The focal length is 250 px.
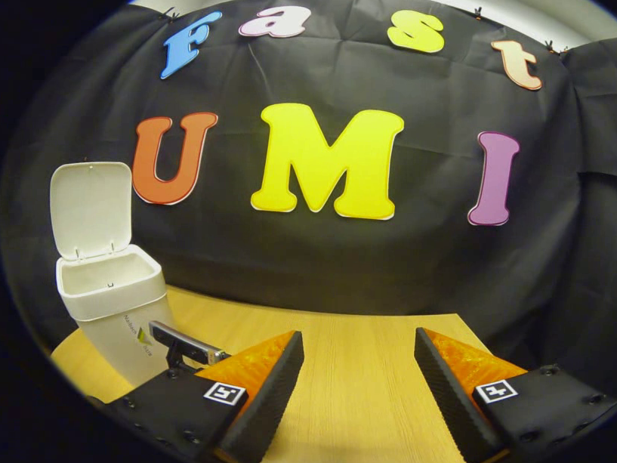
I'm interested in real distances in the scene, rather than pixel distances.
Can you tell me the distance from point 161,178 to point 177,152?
4.40 inches

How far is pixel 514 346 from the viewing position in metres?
0.712

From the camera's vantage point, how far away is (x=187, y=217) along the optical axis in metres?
0.688

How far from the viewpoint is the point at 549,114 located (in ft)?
1.384

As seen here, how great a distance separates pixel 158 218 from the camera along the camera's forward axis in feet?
2.299

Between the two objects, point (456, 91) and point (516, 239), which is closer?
point (456, 91)

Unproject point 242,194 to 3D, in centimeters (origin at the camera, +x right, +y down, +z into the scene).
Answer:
(-18.9, -11.4, 65.2)

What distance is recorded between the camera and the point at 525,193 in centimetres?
54.0

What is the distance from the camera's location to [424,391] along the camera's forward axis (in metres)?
0.417

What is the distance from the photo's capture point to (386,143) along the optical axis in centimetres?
57.7

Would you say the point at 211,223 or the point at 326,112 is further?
the point at 211,223

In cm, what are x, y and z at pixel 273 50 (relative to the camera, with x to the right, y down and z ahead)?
(-15.6, -62.7, 54.9)

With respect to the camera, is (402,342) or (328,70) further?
(402,342)

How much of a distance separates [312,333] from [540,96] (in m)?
1.239

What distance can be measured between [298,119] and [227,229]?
0.399m

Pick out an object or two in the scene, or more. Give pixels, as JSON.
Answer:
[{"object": "bin", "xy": [110, 291]}]

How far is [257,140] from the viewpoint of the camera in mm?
616

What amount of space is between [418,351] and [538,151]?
864 mm
